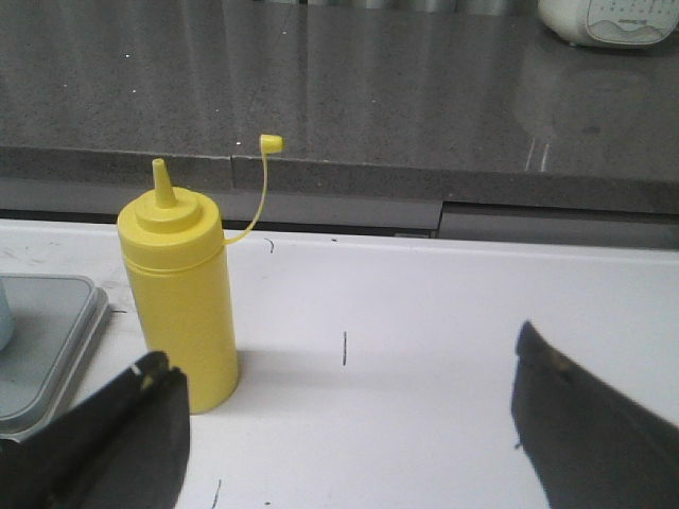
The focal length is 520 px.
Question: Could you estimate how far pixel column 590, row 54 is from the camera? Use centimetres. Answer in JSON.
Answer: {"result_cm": 86}

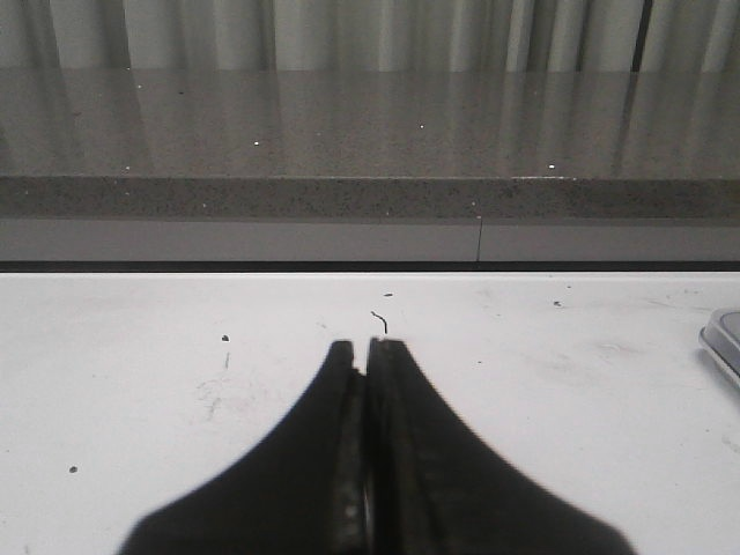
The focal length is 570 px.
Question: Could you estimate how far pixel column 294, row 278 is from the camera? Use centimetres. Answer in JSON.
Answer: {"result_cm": 54}

